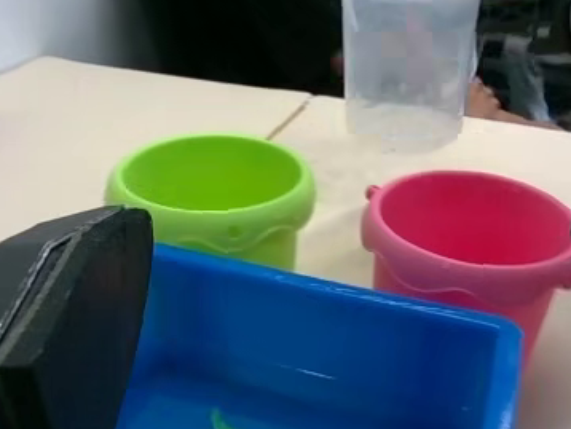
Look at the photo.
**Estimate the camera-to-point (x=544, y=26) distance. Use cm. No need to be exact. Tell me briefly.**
Roughly 38cm.

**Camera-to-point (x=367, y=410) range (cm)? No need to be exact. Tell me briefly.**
Close to 28cm.

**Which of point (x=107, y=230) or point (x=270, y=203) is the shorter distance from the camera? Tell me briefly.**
Point (x=107, y=230).

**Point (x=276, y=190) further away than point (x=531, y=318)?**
yes

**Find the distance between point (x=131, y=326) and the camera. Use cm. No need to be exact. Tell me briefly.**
That's 9cm.

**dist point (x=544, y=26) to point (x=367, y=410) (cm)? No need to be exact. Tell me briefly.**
~26cm

